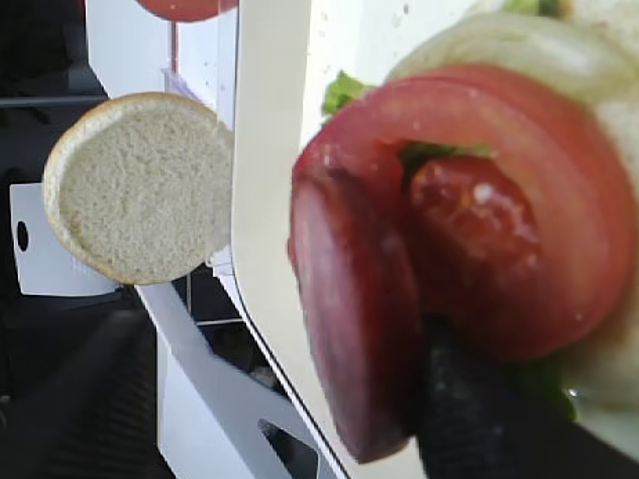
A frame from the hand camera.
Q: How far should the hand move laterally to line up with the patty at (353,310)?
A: right 1 centimetre
